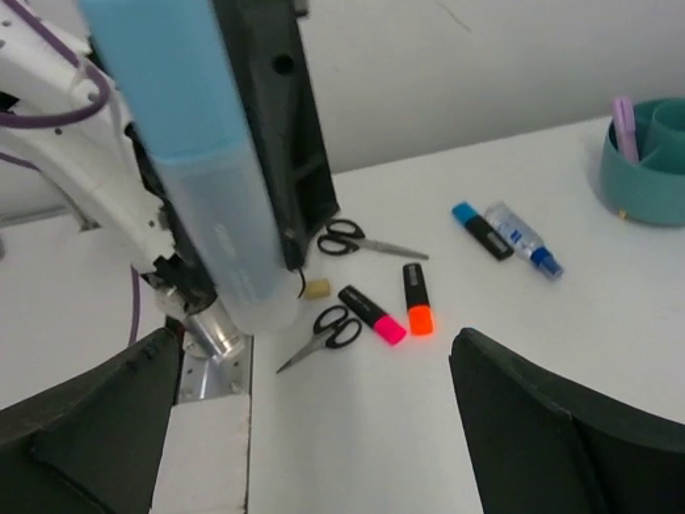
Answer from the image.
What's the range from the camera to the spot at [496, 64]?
0.815 m, roughly.
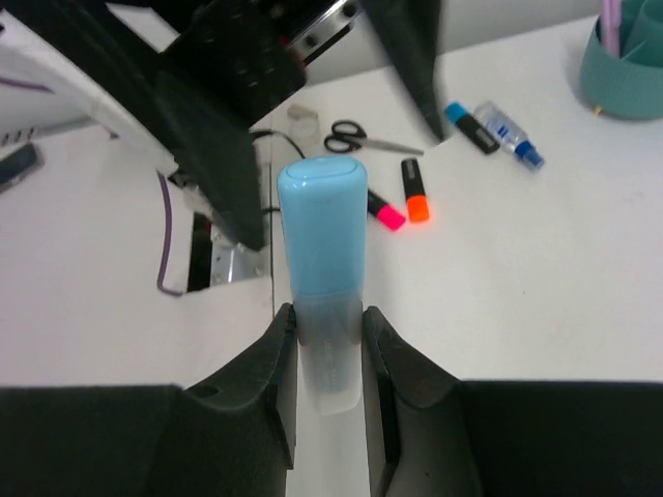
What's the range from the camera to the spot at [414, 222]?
0.545 m, roughly.
